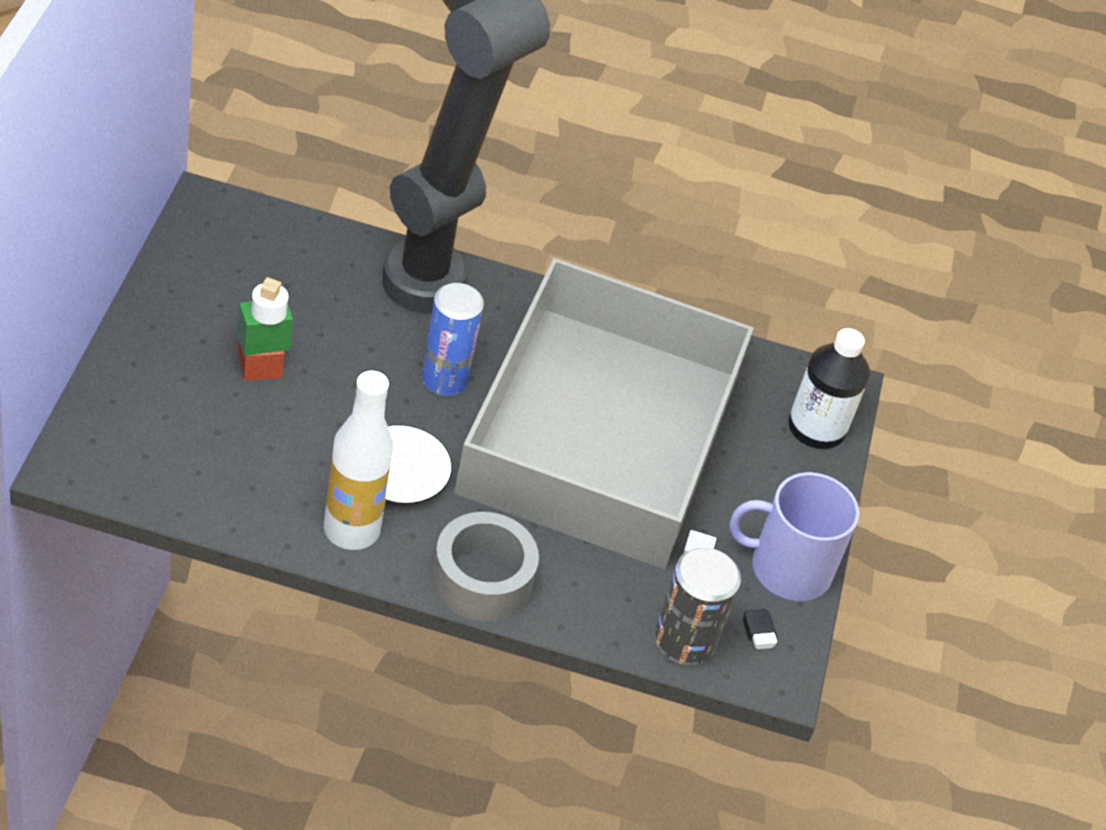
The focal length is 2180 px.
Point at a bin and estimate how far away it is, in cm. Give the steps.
Location: (604, 412)
Edge pixels: (499, 372), (710, 448)
Apparent span = √((710 - 499)² + (448 - 372)²) = 224 px
Physical span ≈ 25.5 cm
Depth = focal length · physical span / apparent span = 2180 · 25.5 / 224 = 248.2 cm
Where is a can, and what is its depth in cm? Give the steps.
Location: (697, 606)
Edge pixels: (667, 596), (727, 616)
Apparent span = √((727 - 667)² + (616 - 596)²) = 63 px
Physical span ≈ 6.4 cm
Depth = focal length · physical span / apparent span = 2180 · 6.4 / 63 = 221.5 cm
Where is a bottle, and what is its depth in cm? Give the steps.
Location: (830, 392)
Edge pixels: (803, 377), (859, 399)
Apparent span = √((859 - 803)² + (399 - 377)²) = 60 px
Physical span ≈ 6.6 cm
Depth = focal length · physical span / apparent span = 2180 · 6.6 / 60 = 239.8 cm
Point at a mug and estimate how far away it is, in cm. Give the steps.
Location: (793, 551)
Edge pixels: (753, 566), (856, 504)
Apparent span = √((856 - 753)² + (566 - 504)²) = 120 px
Physical span ≈ 13.0 cm
Depth = focal length · physical span / apparent span = 2180 · 13.0 / 120 = 236.2 cm
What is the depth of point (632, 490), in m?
2.39
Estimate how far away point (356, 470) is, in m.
2.18
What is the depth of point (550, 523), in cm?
233.4
